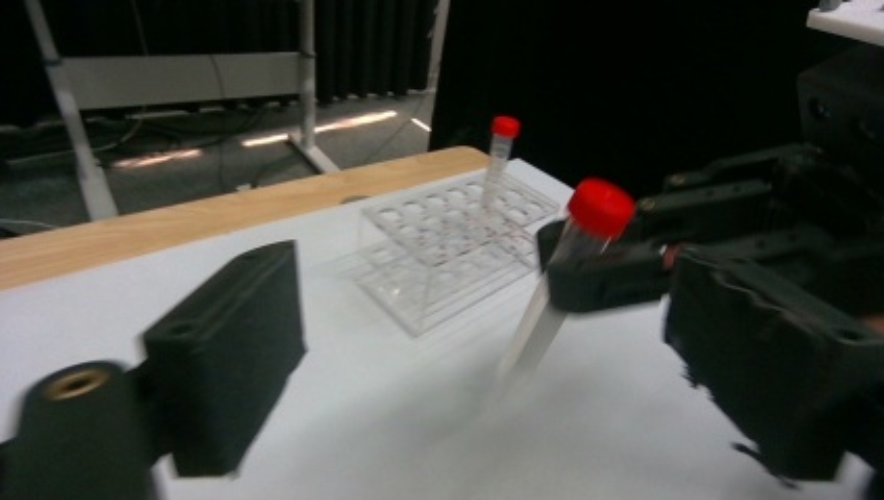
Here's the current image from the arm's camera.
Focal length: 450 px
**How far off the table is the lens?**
approximately 258 mm

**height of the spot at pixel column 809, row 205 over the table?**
approximately 195 mm

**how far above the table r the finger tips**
approximately 187 mm

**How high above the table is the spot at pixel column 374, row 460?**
approximately 0 mm

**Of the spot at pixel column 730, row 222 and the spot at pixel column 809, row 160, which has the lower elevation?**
the spot at pixel column 730, row 222

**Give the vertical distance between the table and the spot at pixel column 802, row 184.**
approximately 200 mm

